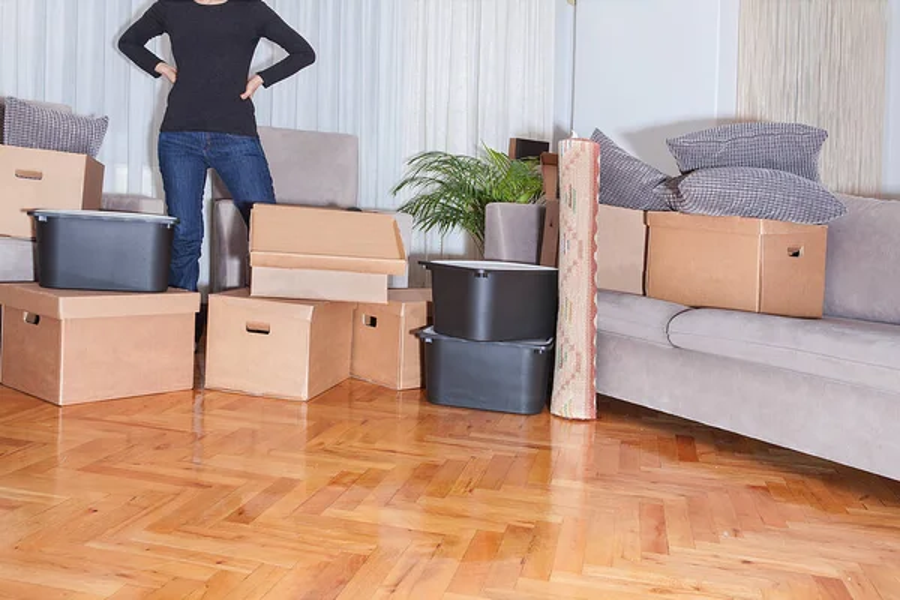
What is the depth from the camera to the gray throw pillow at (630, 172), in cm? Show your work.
Edge pixels: (601, 131), (602, 204)
Real size parallel to the image plane ≈ 22.3 cm
Size in pixels = √((602 − 601)² + (204 − 131)²) = 73 px
Focal length ≈ 1020 px
Depth = focal length × real size ÷ size in pixels = 1020 × 22.3 ÷ 73 = 311.6 cm
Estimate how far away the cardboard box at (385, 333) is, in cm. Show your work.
Edge pixels: (392, 289), (392, 389)
Real size parallel to the image plane ≈ 32.8 cm
Size in pixels = 389 − 289 = 100 px
Depth = focal length × real size ÷ size in pixels = 1020 × 32.8 ÷ 100 = 334.6 cm
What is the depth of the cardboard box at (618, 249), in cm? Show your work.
Edge pixels: (622, 207), (618, 291)
Real size parallel to the image plane ≈ 25.6 cm
Size in pixels = √((622 − 618)² + (291 − 207)²) = 84 px
Depth = focal length × real size ÷ size in pixels = 1020 × 25.6 ÷ 84 = 310.9 cm
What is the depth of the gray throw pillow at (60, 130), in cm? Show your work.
Edge pixels: (0, 111), (106, 133)
Real size parallel to the image plane ≈ 38.7 cm
Size in pixels = √((106 − 0)² + (133 − 111)²) = 108 px
Depth = focal length × real size ÷ size in pixels = 1020 × 38.7 ÷ 108 = 365.5 cm
